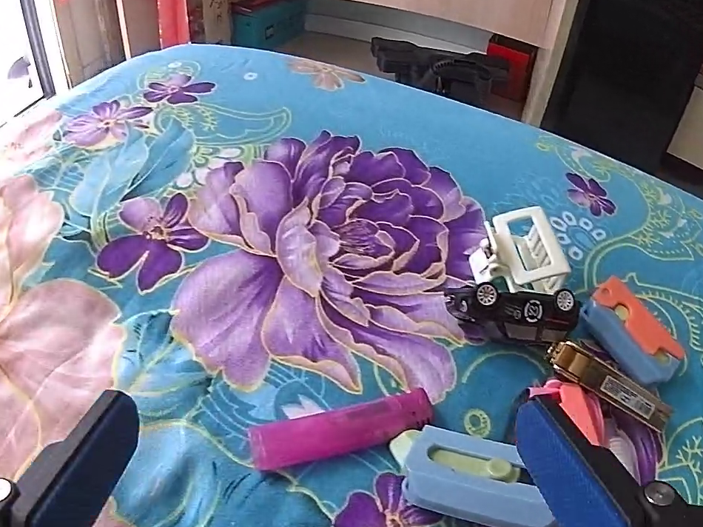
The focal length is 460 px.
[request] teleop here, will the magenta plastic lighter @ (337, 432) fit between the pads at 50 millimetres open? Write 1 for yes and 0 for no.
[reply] 1
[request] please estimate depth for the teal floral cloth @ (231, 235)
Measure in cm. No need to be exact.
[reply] 27 centimetres
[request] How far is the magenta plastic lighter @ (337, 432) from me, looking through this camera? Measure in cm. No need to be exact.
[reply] 18 centimetres
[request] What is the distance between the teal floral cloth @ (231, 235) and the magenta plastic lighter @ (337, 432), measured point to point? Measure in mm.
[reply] 138 millimetres
